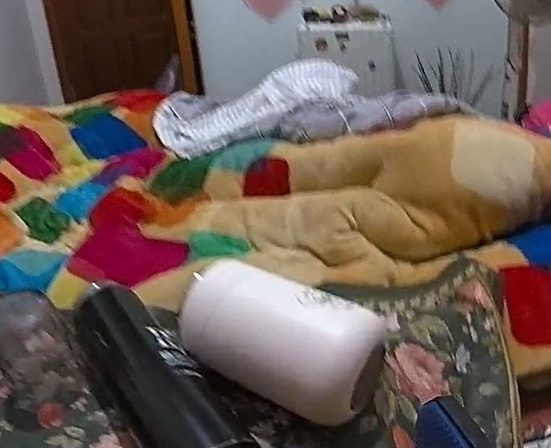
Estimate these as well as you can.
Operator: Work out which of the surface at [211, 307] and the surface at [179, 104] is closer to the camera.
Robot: The surface at [211, 307]
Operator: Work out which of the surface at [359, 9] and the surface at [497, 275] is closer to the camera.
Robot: The surface at [497, 275]
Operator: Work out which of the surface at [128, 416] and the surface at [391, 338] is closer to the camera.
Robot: The surface at [128, 416]
